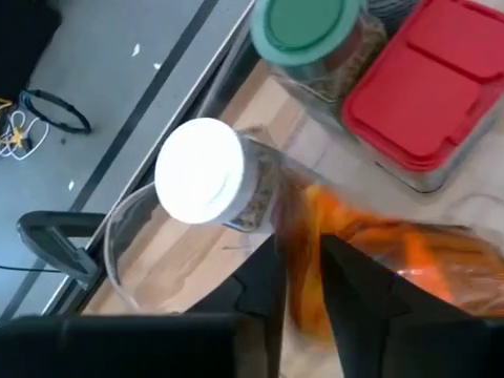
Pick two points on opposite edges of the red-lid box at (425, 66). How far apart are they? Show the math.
Actual size: about 4.7 cm
Endpoints: (391, 40), (485, 113)
Size in pixels = sqrt((485 - 391)^2 + (113 - 40)^2) = 119 px
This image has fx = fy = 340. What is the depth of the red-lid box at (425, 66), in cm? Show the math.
Depth = focal length * actual size / size in pixels = 340 * 4.7 / 119 = 13.4 cm
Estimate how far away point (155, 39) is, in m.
1.49
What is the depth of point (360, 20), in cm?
12.5
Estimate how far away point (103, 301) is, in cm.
30.5
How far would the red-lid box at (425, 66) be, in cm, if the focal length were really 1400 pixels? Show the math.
Depth = focal length * actual size / size in pixels = 1400 * 4.7 / 119 = 55.3 cm
